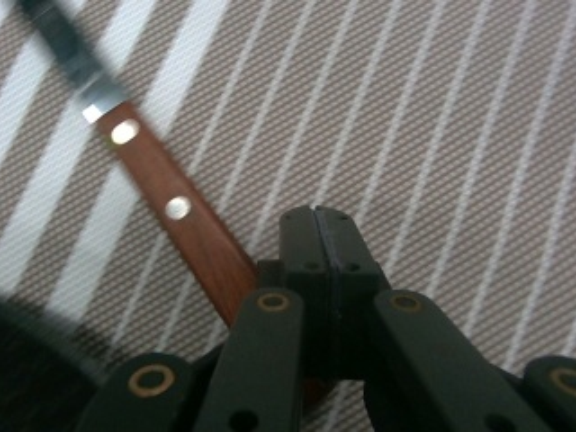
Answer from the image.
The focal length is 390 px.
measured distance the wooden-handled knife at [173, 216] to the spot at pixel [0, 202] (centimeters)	5.9
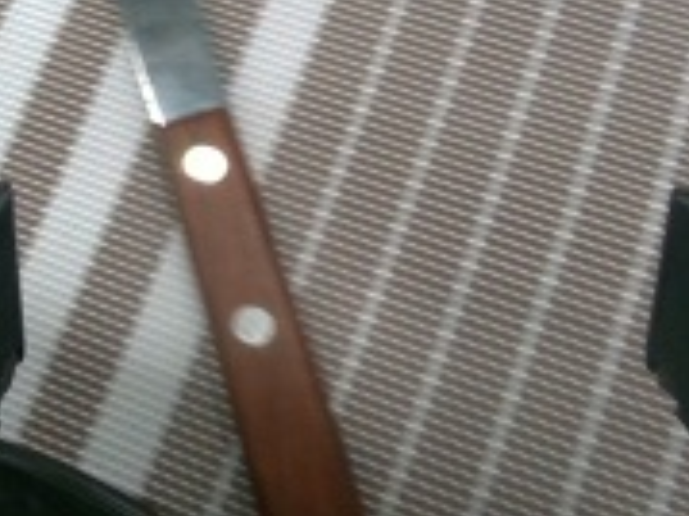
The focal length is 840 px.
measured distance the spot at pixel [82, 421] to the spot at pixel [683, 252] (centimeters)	9.7
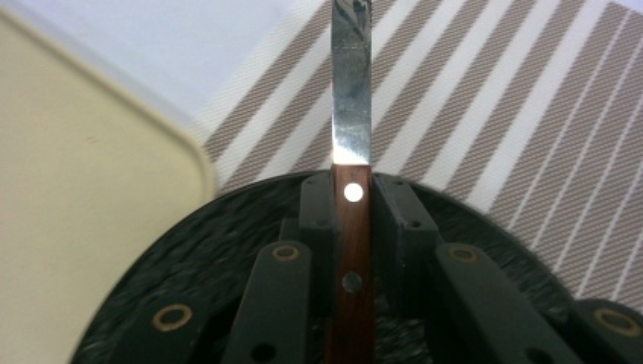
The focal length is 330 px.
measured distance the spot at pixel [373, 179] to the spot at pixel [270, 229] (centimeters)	6.1
